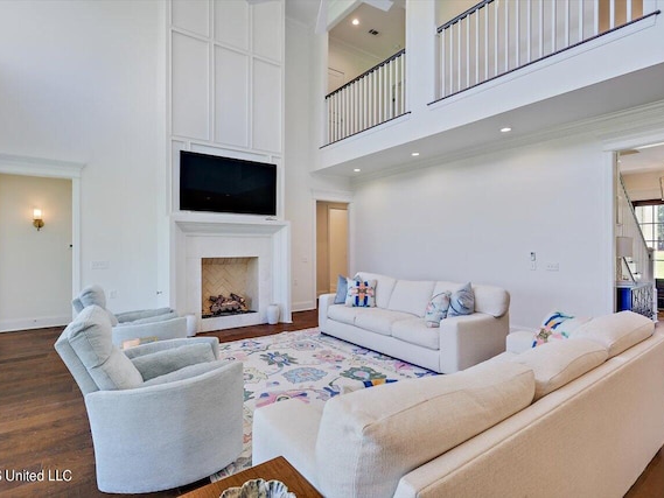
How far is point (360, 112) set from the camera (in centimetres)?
625

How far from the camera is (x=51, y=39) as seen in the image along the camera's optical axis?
16.7 ft

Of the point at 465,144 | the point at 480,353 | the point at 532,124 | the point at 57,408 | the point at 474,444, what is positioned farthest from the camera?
the point at 465,144

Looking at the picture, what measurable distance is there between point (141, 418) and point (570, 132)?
205 inches

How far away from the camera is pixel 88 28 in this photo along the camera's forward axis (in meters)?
5.29

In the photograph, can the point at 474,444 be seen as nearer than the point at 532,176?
Yes

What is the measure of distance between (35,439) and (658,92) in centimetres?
590

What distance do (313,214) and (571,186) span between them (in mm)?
4449

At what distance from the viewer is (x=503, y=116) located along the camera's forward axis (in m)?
3.99

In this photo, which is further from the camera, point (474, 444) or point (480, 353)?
point (480, 353)

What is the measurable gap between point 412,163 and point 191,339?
485 centimetres

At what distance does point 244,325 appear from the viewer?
5.87m

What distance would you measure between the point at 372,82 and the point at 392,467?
6133 mm

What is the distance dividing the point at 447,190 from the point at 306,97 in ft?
11.4

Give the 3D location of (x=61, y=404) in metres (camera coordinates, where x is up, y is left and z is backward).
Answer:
(-1.26, 2.20, -3.03)

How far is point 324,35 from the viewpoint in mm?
6974

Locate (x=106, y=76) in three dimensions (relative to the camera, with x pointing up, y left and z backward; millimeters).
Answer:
(2540, 3304, -5448)

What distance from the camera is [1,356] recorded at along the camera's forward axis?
170 inches

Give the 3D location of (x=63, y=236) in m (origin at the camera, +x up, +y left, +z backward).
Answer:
(0.20, 4.28, -5.94)

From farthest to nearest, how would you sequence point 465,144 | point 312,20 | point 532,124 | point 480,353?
point 312,20, point 465,144, point 532,124, point 480,353

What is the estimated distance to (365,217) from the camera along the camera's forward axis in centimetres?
756

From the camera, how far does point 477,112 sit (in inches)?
162
